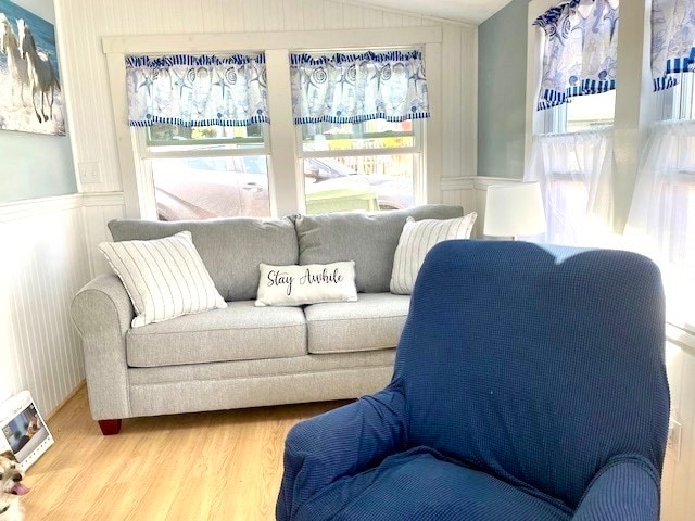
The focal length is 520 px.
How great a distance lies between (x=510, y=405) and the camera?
1343mm

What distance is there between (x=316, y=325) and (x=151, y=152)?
171 centimetres

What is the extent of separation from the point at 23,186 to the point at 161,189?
3.02 ft

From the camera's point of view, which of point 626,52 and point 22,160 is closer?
point 626,52

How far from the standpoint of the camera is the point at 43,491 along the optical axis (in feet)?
6.50

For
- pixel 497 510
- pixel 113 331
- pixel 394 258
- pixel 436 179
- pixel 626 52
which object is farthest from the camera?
pixel 436 179

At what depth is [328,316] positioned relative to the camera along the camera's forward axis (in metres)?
2.35

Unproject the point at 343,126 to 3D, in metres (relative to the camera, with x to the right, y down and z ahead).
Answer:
(-0.02, -0.85, 3.29)

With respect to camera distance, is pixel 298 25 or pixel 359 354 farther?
pixel 298 25

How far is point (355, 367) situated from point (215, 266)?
94 cm

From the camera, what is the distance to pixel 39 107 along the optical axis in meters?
2.66

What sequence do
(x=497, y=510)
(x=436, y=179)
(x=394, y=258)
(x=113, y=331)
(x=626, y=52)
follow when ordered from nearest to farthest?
(x=497, y=510) → (x=626, y=52) → (x=113, y=331) → (x=394, y=258) → (x=436, y=179)

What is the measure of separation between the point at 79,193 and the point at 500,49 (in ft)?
8.51

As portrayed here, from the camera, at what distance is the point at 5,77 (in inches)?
91.6

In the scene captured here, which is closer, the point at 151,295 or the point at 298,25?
the point at 151,295

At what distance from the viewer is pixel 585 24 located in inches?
79.3

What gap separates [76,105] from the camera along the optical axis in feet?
10.1

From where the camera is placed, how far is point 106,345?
7.33 ft

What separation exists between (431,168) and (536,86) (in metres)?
0.98

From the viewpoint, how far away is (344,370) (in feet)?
7.84

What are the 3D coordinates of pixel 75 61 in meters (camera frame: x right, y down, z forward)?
(-1.60, -1.17, 3.04)

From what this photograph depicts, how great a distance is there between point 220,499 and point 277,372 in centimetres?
62

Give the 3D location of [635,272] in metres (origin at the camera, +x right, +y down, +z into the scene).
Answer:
(0.70, 0.03, 1.25)
